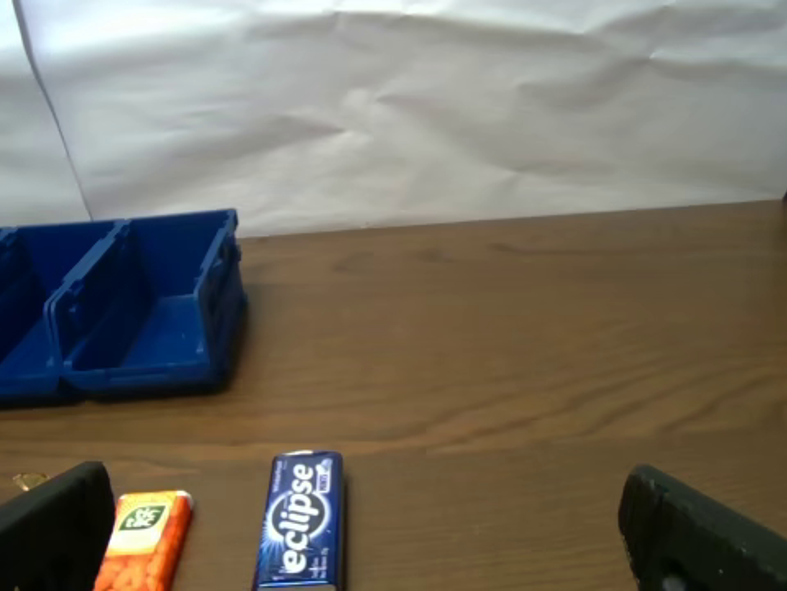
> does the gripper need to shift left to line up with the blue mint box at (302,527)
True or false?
True.
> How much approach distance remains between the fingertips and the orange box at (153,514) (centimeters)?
Around 11.5 centimeters forward.
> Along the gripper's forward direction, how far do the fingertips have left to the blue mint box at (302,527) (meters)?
About 0.100 meters.
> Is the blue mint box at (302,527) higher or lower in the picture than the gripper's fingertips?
In the picture, the blue mint box at (302,527) appears lower than the gripper's fingertips.
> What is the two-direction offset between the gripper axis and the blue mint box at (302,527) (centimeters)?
The in-plane displacement from the gripper axis to the blue mint box at (302,527) amounts to 3.5 centimeters left and 14.3 centimeters down.
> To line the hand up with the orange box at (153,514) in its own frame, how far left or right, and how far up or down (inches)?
Aligning the claw with the orange box at (153,514) in the tool frame takes 4.5 inches left and 6.1 inches down.
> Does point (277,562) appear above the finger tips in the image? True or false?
False.
